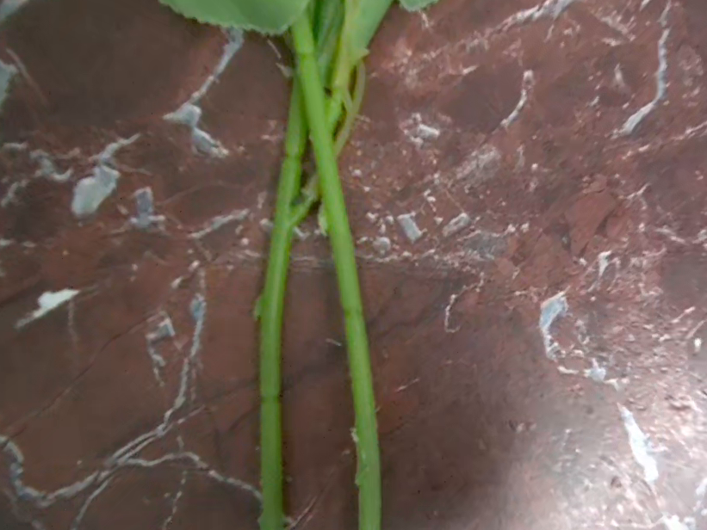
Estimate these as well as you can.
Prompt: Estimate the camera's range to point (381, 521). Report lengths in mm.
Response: 148mm.

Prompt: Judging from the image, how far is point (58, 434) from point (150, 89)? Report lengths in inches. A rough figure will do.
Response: 3in.

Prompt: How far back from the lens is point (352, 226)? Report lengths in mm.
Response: 154mm.

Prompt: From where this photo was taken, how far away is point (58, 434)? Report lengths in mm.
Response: 157mm.

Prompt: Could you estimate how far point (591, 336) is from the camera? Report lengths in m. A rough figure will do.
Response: 0.15m.

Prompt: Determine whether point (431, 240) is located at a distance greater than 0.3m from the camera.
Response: No.

